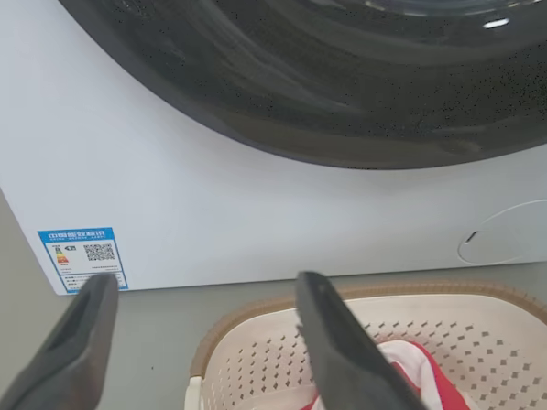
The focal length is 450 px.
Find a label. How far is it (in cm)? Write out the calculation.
Location: (82, 249)
Opposite edges: (52, 262), (119, 257)
Size in the image = sqrt((119 - 52)^2 + (262 - 257)^2) = 67 px
Real size ≈ 6.6 cm
Distance = focal length * real size / size in the image = 450 * 6.6 / 67 = 44.3 cm
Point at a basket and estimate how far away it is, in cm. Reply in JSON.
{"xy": [505, 348], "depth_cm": 36.6}
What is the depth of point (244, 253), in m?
0.458
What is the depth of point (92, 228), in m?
0.409
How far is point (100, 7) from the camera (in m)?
0.228
